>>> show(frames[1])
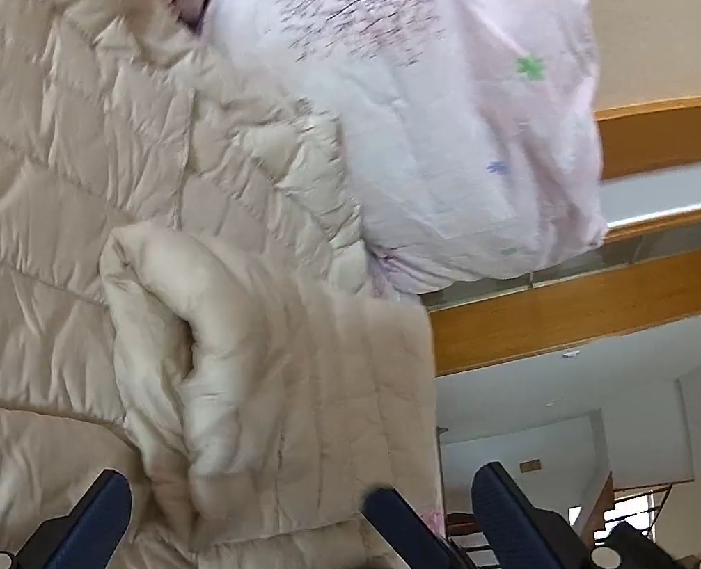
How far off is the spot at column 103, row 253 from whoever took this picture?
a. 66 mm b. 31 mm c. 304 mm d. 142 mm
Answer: d
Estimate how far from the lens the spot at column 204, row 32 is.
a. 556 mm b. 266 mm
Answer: b
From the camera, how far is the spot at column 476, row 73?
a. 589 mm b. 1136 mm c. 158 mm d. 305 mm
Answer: d
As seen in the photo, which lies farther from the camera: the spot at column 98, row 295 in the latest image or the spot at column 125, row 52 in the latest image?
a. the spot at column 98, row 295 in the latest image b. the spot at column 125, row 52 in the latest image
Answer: b
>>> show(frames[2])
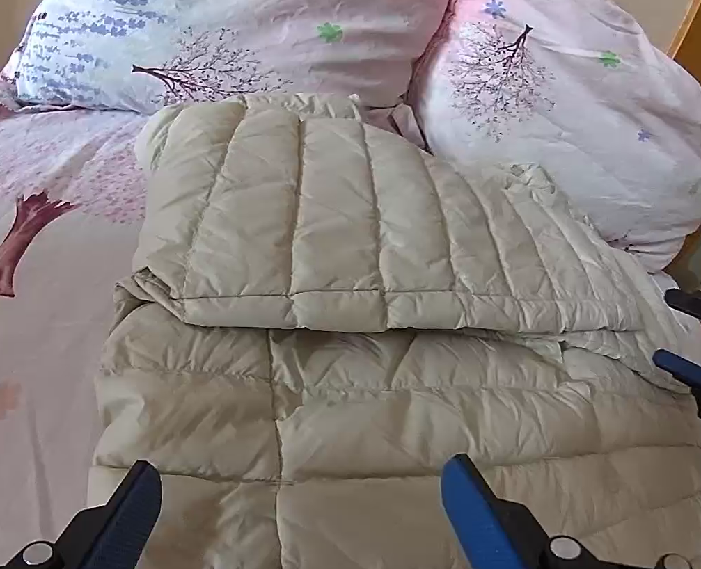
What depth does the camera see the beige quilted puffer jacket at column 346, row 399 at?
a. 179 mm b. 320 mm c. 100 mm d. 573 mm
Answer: a
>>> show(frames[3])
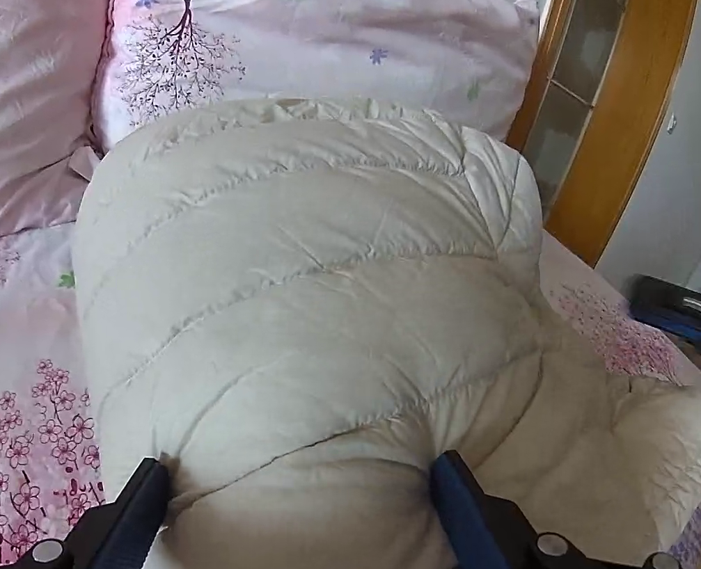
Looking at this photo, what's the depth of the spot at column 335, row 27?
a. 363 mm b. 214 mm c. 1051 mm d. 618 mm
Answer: a
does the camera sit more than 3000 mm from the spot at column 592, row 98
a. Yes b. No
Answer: b
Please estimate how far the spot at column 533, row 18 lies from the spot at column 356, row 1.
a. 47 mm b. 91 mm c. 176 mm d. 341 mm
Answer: d
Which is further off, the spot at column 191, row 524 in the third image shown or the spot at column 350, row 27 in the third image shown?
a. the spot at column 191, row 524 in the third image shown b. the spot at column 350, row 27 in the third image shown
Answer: b
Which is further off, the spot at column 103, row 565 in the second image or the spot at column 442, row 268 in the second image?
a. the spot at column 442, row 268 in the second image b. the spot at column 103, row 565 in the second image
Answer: a
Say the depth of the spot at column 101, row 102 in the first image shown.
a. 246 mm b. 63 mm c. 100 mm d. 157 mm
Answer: d
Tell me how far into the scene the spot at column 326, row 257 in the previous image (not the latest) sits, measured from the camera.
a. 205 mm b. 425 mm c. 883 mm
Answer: a
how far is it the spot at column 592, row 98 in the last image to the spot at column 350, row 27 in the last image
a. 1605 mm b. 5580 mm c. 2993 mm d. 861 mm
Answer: a
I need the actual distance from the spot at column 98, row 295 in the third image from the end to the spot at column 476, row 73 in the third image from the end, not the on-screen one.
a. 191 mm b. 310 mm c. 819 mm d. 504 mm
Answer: b
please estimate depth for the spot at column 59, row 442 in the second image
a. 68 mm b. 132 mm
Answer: b
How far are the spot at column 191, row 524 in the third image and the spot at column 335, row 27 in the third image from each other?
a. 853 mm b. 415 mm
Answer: b
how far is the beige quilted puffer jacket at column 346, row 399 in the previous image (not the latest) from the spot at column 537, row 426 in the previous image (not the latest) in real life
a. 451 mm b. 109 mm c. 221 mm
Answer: b
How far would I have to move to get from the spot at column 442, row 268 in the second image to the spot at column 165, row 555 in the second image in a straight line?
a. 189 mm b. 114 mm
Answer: a
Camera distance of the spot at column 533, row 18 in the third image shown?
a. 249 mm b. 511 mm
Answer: b
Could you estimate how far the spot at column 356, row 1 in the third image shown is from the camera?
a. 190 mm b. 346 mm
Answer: b
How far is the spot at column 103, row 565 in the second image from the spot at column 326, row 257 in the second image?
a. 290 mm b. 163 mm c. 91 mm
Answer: b
